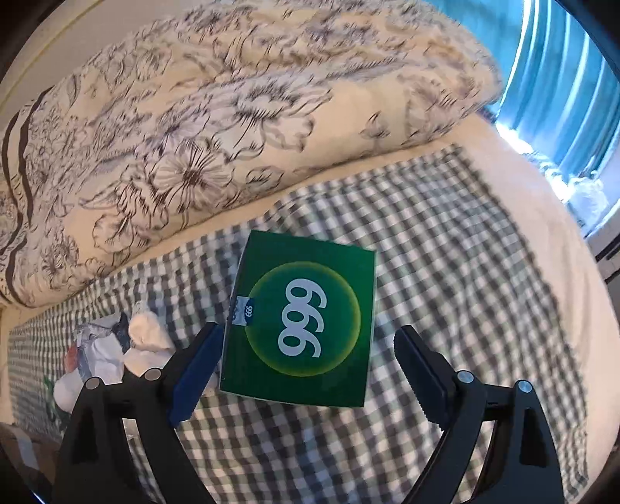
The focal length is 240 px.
Seen from the camera, the green box near <300, 321> lies at a depth of 113 millimeters.
Depth-wise, of the spot at pixel <303, 270> and the spot at pixel <183, 388>, the nearer is the spot at pixel <183, 388>.
The depth of the spot at pixel <140, 241> is 227 millimeters.
In this photo, of the spot at pixel <415, 183> and the spot at pixel <186, 319>, the one closer to the camera is the spot at pixel <186, 319>.
The photo places the spot at pixel <214, 218> at a depth of 251 millimeters.
Measured from the camera, the spot at pixel <328, 148> is 225 millimeters away.
From the spot at pixel <415, 183> to the green box near <300, 321> it is 208 millimeters.
